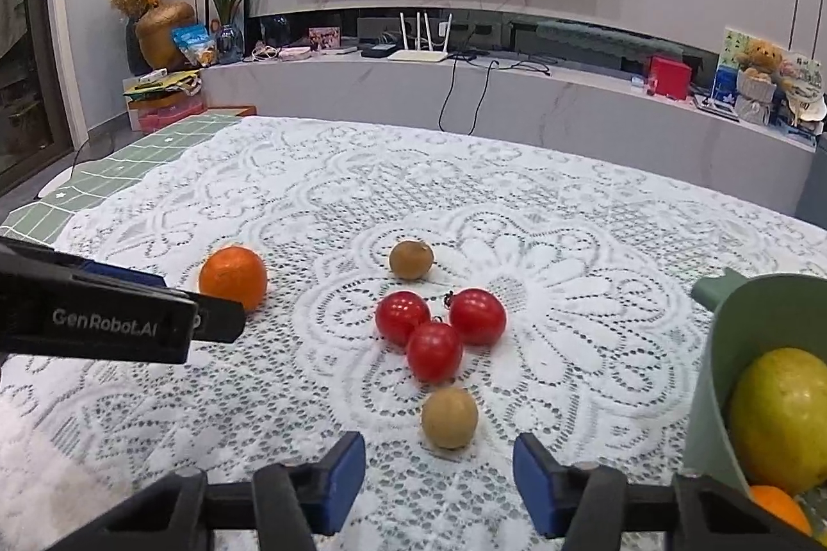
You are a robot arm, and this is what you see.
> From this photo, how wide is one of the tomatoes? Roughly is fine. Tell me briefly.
It measures about 28mm.
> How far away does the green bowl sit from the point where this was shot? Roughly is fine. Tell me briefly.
Maybe 191mm.
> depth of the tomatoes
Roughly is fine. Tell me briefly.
Roughly 244mm.
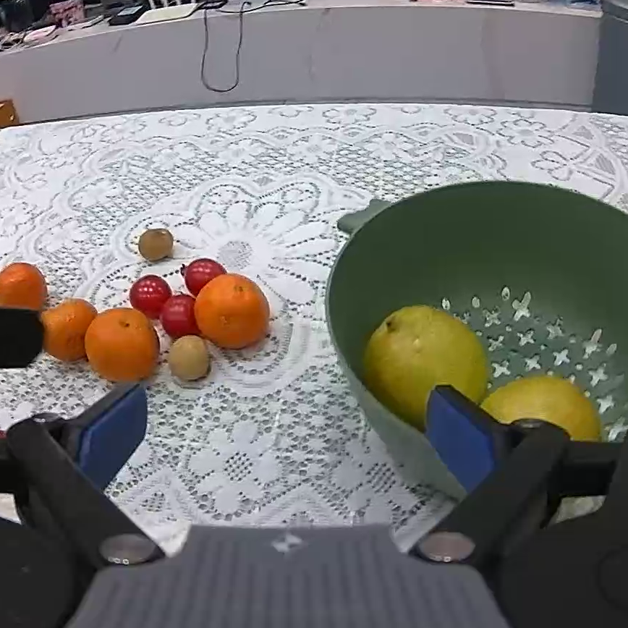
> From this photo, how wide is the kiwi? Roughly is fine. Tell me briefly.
It measures about 27mm.
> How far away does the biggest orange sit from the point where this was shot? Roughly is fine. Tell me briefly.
Maybe 323mm.
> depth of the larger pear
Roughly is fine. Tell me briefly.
Roughly 237mm.
